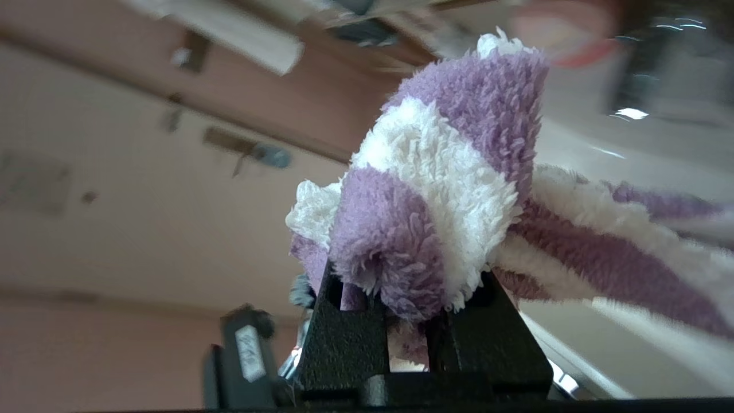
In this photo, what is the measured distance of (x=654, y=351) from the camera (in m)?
0.474
